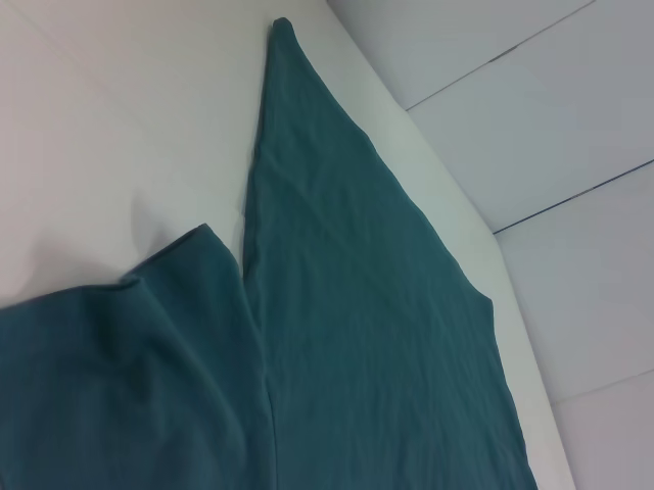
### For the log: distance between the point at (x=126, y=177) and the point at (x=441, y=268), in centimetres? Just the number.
52

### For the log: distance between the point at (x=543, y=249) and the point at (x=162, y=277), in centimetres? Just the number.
99

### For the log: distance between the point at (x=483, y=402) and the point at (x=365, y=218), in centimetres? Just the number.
25

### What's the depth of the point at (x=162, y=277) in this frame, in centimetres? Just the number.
32

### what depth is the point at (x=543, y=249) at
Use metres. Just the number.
1.18

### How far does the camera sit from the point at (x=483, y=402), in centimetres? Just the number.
69

